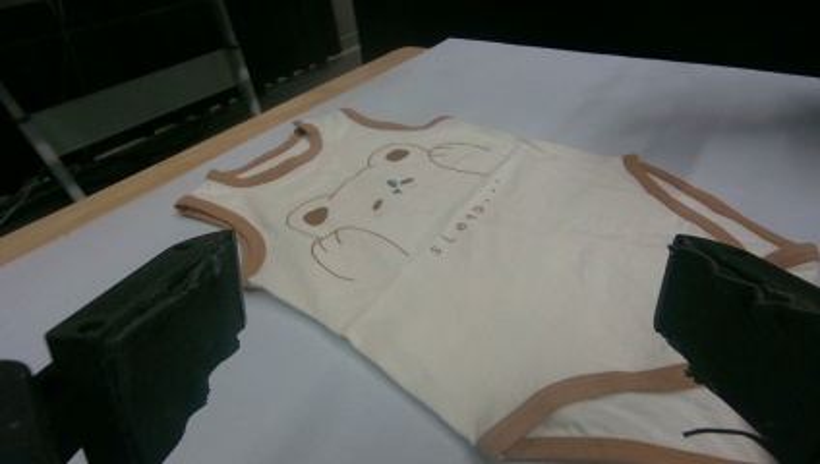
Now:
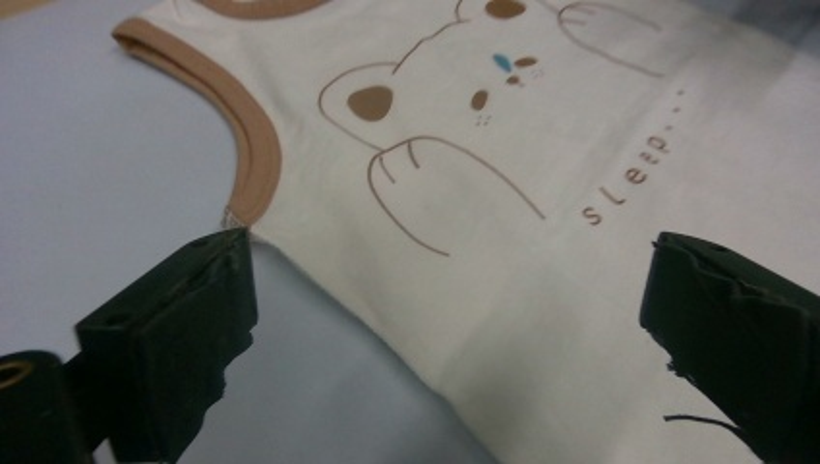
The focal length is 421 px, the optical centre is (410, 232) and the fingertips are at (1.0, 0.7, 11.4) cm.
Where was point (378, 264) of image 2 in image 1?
[315, 288]
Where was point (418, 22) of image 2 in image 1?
[345, 171]
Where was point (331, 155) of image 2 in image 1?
[292, 244]
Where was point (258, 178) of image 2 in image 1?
[253, 261]
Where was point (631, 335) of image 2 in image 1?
[455, 305]
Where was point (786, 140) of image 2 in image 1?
[554, 194]
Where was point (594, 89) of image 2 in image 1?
[445, 188]
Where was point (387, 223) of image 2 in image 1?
[321, 270]
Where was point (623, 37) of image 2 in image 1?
[467, 158]
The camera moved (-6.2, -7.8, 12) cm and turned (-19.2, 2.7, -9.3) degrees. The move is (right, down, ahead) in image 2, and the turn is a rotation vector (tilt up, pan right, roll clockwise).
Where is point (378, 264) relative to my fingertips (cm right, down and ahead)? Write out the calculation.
Match in image 1: (315, 288)
Lens distortion: small
Without the rotation = (315, 288) rotated by (19.2, -2.7, 9.3) degrees = (296, 127)
Disparity in y = 127 - 264 = -137 px
Pixels from centre = 127 - 232 = -105 px
Depth = (focal length * move down - pixels from centre * move ahead) / disparity = (421 * (-7.8) - (-105) * 12) / (-137) = (-3283.8 - (-1260)) / (-137) = -2023.8 / (-137) = 14.8 cm
Right of the camera = (x - centre x) * depth / focal length = (378 - 410) * 14.8 / 421 = -1.1 cm
Down from the camera = (y - centre y) * depth / focal length = (264 - 232) * 14.8 / 421 = 1.1 cm
From the fingertips = (right, down, depth) - fingertips = (-1.1, 1.1, 14.8) - (1.0, 0.7, 11.4) = (-2.1, 0.4, 3.4) cm
Between the fingers? no
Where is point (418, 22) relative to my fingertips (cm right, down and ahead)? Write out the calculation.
Match in image 1: (345, 171)
Lens distortion: small
Without the rotation = (345, 171) rotated by (19.2, -2.7, 9.3) degrees = (340, -1)
Disparity in x = 340 - 418 = -78 px
Pixels from centre = 340 - 410 = -70 px
Depth = (focal length * move right - pixels from centre * move ahead) / disparity = (421 * (-6.2) - (-70) * 12) / (-78) = (-2610.2 - (-840)) / (-78) = -1770.2 / (-78) = 22.7 cm
Right of the camera = (x - centre x) * depth / focal length = (418 - 410) * 22.7 / 421 = 0.4 cm
Down from the camera = (y - centre y) * depth / focal length = (22 - 232) * 22.7 / 421 = -11.3 cm
From the fingertips = (right, down, depth) - fingertips = (0.4, -11.3, 22.7) - (1.0, 0.7, 11.4) = (-0.6, -12.0, 11.3) cm
Between the fingers? no
